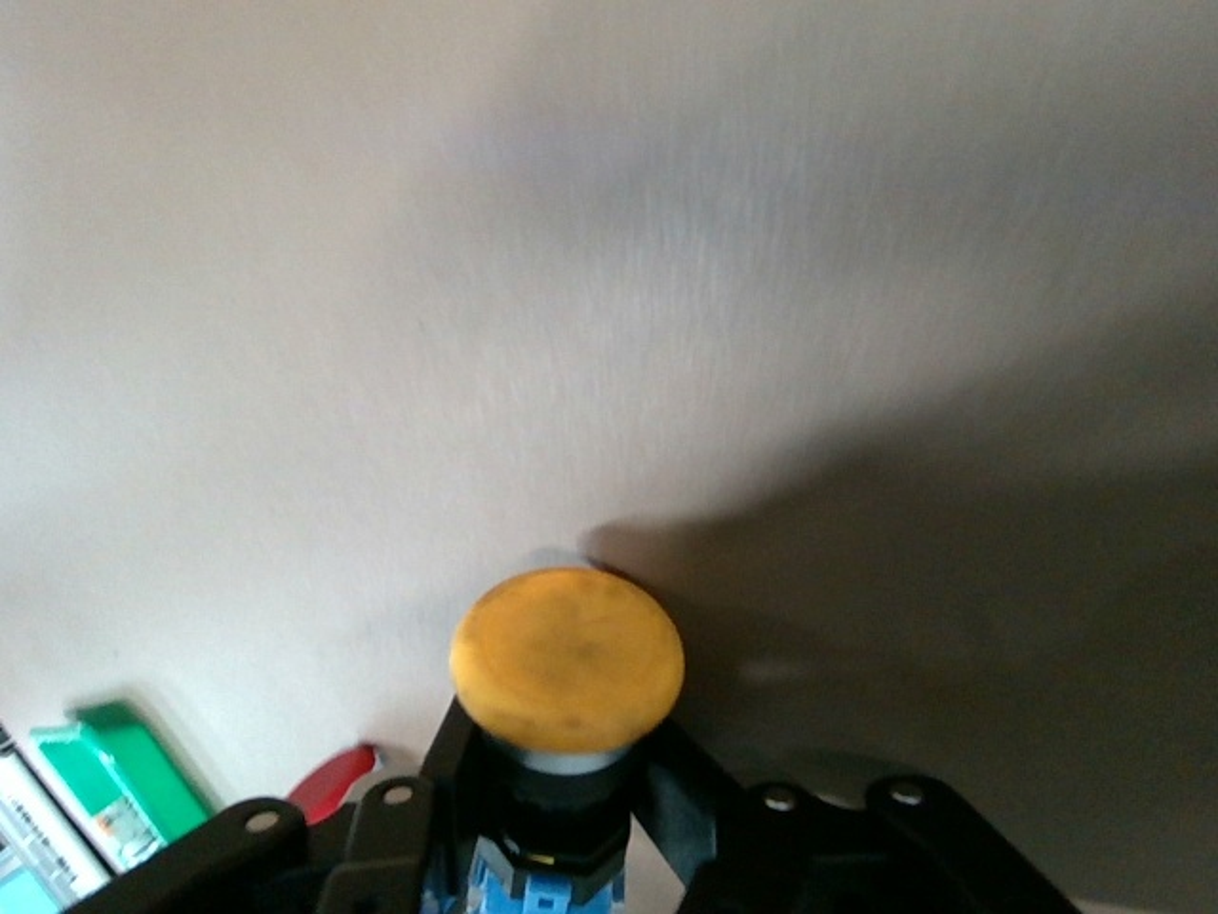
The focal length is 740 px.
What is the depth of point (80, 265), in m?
0.22
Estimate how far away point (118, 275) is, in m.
0.20
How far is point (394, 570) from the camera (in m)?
0.18
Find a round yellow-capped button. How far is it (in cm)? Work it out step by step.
Pixel: (564, 661)
Opposite edges: (450, 660), (682, 660)
Apparent size = 682 - 450 = 232 px
True size ≈ 3.8 cm
Distance from the camera = focal length · true size / apparent size = 740 · 3.8 / 232 = 12.1 cm
